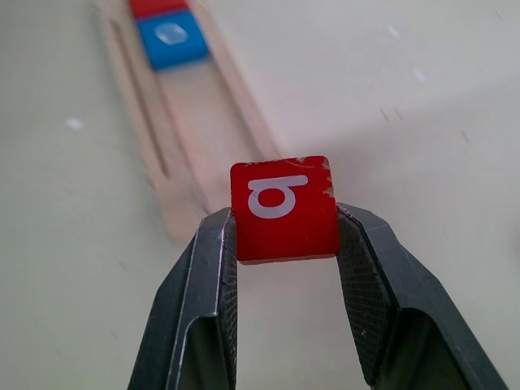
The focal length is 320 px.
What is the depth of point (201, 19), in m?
0.19
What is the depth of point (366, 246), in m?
0.07
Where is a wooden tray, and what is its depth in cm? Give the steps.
Location: (199, 123)
Opposite edges: (134, 123), (245, 85)
Apparent size = sqrt((245 - 134)**2 + (123 - 85)**2) = 117 px
Real size ~ 6.2 cm
Depth = focal length * real size / apparent size = 320 * 6.2 / 117 = 17.0 cm
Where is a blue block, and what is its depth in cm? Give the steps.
Location: (172, 36)
Opposite edges: (145, 46), (199, 30)
Apparent size = sqrt((199 - 145)**2 + (46 - 30)**2) = 56 px
Real size ~ 3.2 cm
Depth = focal length * real size / apparent size = 320 * 3.2 / 56 = 18.3 cm
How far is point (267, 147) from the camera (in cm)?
15.7
